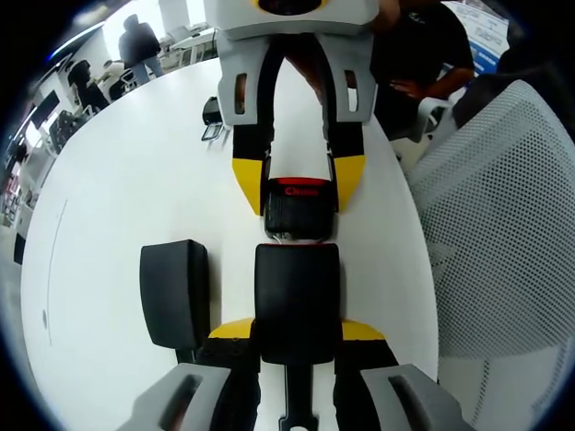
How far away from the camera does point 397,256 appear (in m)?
0.14

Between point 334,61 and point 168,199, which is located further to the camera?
point 168,199

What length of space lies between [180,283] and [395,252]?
0.526 ft

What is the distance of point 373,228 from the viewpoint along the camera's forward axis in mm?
149

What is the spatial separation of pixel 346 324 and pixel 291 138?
179 mm

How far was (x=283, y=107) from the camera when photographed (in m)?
0.23

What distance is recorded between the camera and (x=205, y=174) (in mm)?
178

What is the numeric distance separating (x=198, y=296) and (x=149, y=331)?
0.05 metres

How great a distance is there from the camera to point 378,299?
12.4cm

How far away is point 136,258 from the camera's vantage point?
0.460 ft

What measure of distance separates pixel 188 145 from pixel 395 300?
263mm

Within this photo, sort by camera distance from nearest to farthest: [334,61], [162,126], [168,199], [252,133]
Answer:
[334,61], [252,133], [168,199], [162,126]

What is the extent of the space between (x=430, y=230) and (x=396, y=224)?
1.93 inches

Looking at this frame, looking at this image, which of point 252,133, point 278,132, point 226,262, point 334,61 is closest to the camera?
point 334,61

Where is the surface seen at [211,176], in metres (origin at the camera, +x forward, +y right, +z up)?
(0.177, -0.074, 0.039)

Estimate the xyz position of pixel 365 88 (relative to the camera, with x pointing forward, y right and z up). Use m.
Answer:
(0.094, 0.046, 0.079)

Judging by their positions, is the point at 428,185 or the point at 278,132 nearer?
the point at 428,185

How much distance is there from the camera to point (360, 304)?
0.12 metres

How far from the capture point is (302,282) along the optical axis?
100 mm

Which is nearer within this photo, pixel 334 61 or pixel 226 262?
pixel 334 61

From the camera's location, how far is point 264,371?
0.337 ft

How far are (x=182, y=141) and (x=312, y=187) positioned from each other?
0.588 feet

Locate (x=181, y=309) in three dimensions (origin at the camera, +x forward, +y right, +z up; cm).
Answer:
(9.8, -6.7, -5.8)
